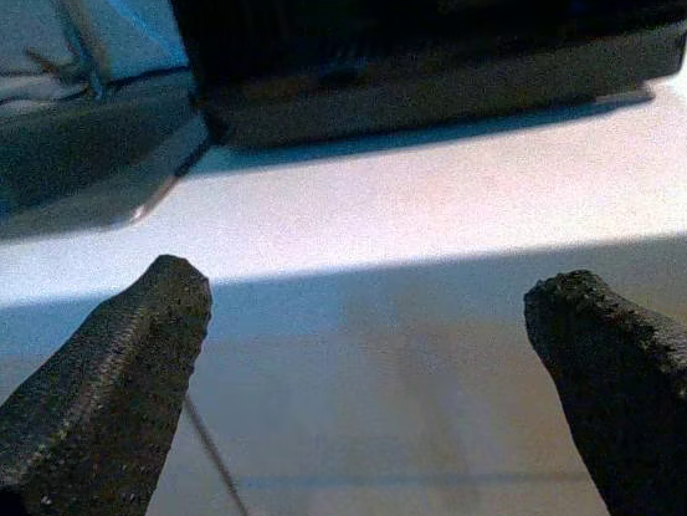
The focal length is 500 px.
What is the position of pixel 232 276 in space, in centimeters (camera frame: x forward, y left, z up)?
(20.9, 4.6, -0.8)

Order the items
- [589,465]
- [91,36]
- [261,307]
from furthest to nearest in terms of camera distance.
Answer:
[91,36] > [261,307] > [589,465]

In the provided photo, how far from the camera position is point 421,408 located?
0.854ft

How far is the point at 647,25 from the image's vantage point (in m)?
0.26

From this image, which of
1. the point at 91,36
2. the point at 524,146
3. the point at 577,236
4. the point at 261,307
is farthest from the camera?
the point at 91,36

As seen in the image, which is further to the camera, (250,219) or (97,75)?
(97,75)

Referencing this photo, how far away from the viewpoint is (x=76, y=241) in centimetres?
27.2

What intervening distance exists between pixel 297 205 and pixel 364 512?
8.45 inches

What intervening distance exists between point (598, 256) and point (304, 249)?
0.375ft

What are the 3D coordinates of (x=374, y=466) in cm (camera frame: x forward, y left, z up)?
(29.8, -1.8, -12.4)

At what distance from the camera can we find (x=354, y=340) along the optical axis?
233mm

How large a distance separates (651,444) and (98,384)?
7.4cm

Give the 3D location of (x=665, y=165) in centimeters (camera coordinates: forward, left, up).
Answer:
(21.2, -13.7, 3.9)

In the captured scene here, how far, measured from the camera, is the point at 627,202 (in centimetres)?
19.5

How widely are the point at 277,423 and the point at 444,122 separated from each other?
0.20 metres

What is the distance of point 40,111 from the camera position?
2.270 ft

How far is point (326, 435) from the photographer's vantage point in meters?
0.28

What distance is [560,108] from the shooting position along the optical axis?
286 millimetres

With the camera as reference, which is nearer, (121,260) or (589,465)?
(589,465)

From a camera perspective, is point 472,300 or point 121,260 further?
point 121,260

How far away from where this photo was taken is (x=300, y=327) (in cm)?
22.5

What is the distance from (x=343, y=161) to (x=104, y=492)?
241 millimetres

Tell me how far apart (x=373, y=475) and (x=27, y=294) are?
0.707 feet
